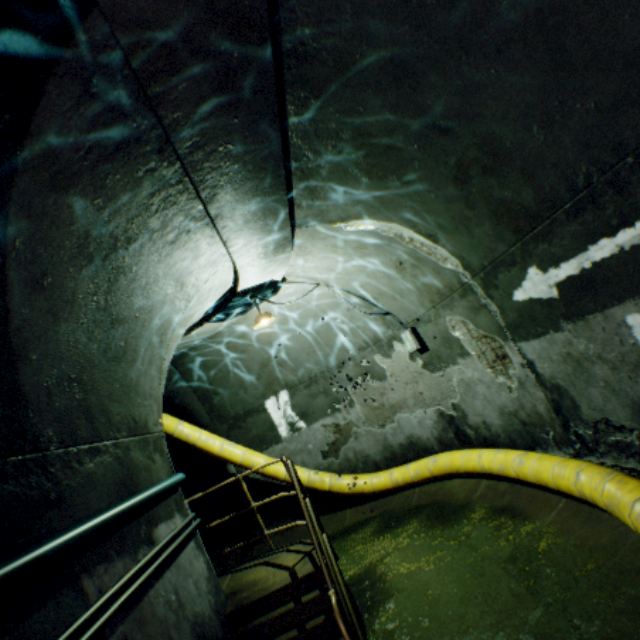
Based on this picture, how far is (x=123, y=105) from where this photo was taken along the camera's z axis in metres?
2.82

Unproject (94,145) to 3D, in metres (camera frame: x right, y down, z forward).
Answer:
(-1.41, -1.07, 2.85)

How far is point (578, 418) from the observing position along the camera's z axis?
5199 millimetres

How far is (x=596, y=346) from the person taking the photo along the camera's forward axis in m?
4.37

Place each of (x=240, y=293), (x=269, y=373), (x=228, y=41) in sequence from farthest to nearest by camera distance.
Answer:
(x=269, y=373) → (x=240, y=293) → (x=228, y=41)

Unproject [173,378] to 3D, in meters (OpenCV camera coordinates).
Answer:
(-3.13, 1.27, 9.33)

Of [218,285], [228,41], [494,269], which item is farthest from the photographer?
[218,285]

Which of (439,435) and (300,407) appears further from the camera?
(300,407)

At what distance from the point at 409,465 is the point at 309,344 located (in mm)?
3131

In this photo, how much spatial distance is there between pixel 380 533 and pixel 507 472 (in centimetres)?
272

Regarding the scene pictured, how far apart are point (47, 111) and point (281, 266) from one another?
14.7 ft

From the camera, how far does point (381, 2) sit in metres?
2.89

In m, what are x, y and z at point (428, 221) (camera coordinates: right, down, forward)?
(1.21, -1.09, 5.42)

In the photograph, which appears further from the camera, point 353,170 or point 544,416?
point 544,416

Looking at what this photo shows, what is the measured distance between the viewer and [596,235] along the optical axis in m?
3.74

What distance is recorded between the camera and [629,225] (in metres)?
3.43

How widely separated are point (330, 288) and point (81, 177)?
552cm

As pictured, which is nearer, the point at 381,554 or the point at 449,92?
the point at 449,92

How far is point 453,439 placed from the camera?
26.9 feet

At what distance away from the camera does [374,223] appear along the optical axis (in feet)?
19.4

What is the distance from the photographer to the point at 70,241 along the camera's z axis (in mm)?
3106

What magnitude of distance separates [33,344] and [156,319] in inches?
82.0

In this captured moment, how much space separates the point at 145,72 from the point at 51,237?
118cm
